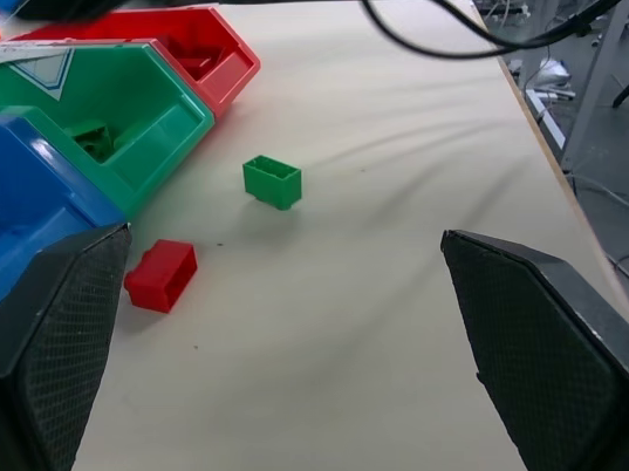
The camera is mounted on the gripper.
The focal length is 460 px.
Q1. Slicing the image top to bottom at a point between the green block seen at 271,181 and the red block seen at 156,284, would the red block seen at 156,284 be in the right or left half?
A1. left

Q2. Ranked by vertical place in the image, with rank 1 nearest the top edge, which of the green block seen at 271,181 or the red block seen at 156,284 has the higher-numbered rank?
A2. the red block

Q3. From the camera's view, which way should the red block seen at 156,284 not be slid if it is meant to get closer to the green block seen at 271,181 sideways: left or right?
A3. left

Q4. After mirroring the image left-to-right, which would appear higher, the green block seen at 271,181 or the red block seen at 156,284?
A4. the green block

